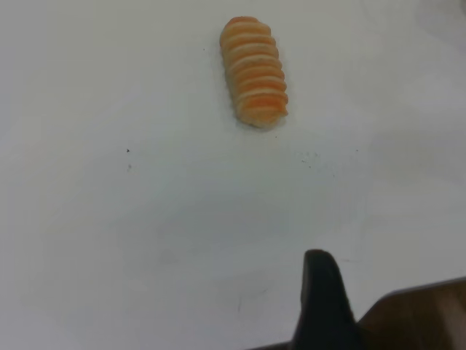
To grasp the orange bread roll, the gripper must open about 6 centimetres.
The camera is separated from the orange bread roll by 48 centimetres.
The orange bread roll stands 4 centimetres high.
